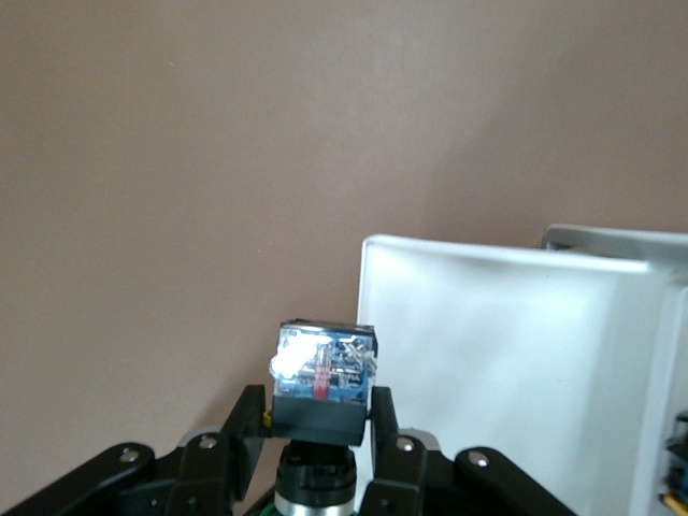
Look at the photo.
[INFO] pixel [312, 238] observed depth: 35 cm
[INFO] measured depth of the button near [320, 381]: 14 cm
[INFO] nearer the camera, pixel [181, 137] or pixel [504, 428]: pixel [504, 428]
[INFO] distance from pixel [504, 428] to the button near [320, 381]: 20 cm
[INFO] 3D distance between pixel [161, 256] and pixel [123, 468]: 29 cm
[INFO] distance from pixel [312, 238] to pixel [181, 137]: 14 cm
